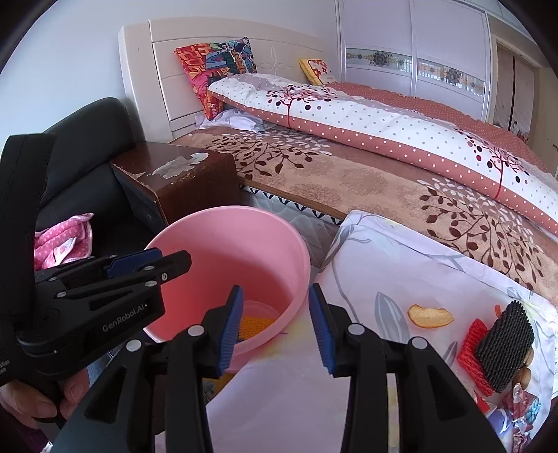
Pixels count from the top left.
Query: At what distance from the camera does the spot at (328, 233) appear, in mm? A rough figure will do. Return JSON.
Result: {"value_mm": 413}
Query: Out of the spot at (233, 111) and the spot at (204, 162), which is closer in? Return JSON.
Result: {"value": "spot at (204, 162)"}
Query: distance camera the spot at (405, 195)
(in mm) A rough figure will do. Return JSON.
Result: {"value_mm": 352}
